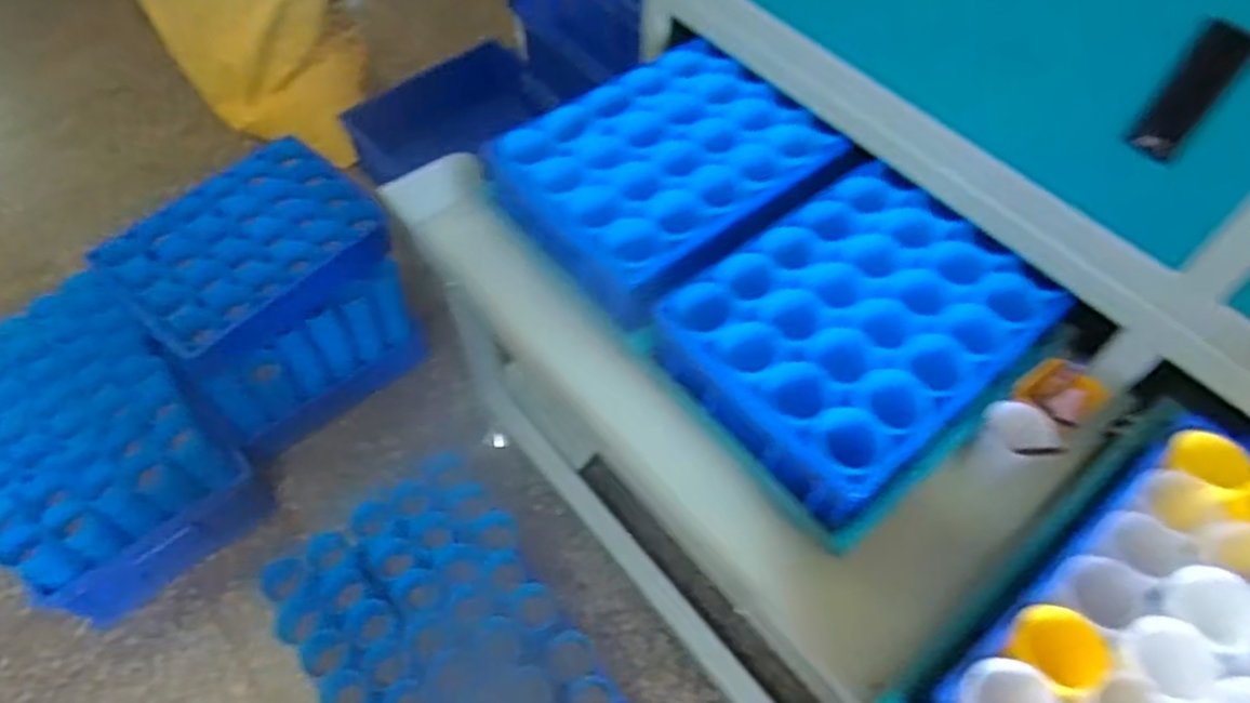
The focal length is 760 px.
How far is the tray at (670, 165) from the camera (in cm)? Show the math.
Opposite edges: (544, 250), (770, 85)
True size ≈ 35.1 cm
Apparent size = sqrt((770 - 544)^2 + (250 - 85)^2) = 280 px
Distance from the camera = focal length * true size / apparent size = 760 * 35.1 / 280 = 95.3 cm
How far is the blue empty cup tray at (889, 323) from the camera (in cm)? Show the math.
Opposite edges: (737, 439), (959, 217)
True size ≈ 33.6 cm
Apparent size = sqrt((959 - 737)^2 + (439 - 217)^2) = 314 px
Distance from the camera = focal length * true size / apparent size = 760 * 33.6 / 314 = 81.3 cm
